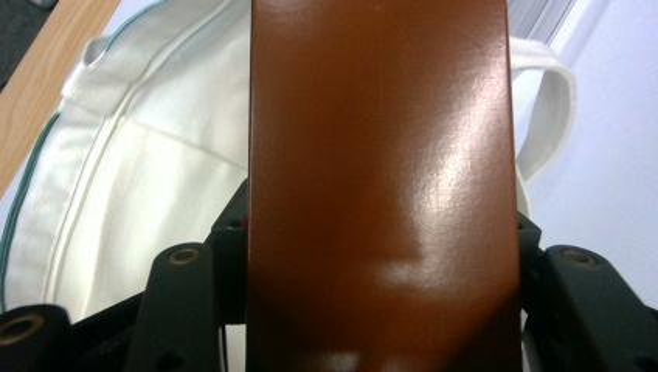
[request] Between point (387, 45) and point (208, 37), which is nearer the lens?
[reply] Point (387, 45).
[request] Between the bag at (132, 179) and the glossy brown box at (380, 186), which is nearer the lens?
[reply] The glossy brown box.
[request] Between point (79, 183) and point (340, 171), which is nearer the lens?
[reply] Point (340, 171).
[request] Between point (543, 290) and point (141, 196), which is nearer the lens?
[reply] Point (543, 290).
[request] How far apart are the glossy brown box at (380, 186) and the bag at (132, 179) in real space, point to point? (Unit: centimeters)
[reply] 20.8 centimeters.
